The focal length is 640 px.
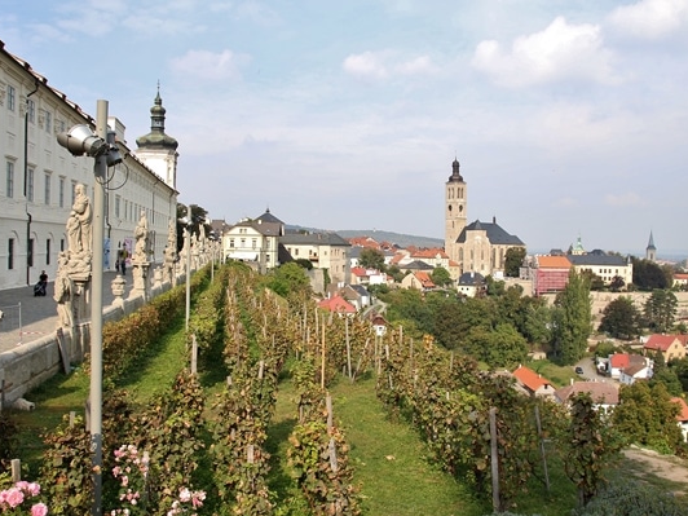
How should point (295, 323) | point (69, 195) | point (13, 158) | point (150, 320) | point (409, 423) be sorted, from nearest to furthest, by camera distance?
1. point (409, 423)
2. point (150, 320)
3. point (295, 323)
4. point (13, 158)
5. point (69, 195)

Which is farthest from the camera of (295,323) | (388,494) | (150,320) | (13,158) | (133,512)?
(13,158)

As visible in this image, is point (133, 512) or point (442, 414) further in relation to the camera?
point (442, 414)

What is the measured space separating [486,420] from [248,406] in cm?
302

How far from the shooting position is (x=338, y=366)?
18302 mm

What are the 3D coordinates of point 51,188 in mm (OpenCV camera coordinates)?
(-14283, -3406, 31596)

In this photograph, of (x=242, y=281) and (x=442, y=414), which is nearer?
(x=442, y=414)

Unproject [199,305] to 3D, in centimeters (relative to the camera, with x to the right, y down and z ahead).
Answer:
(-484, 161, 2163)

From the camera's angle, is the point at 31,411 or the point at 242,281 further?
the point at 242,281

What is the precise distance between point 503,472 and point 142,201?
5537 centimetres

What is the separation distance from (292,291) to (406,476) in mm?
33218

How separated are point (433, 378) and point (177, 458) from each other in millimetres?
5465

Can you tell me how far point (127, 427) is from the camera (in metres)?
7.04

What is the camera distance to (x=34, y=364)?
10.9m

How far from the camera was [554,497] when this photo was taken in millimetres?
9119

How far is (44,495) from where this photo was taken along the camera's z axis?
5.58m

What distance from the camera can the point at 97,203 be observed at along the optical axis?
5.84 metres

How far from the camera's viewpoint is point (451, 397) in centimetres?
989

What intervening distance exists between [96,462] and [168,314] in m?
15.3

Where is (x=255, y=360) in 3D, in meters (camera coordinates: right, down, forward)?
(-2.14, 2.47, 15.56)

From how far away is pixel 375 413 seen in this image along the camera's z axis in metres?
13.5

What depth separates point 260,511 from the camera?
5.72m

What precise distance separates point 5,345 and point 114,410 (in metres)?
6.77
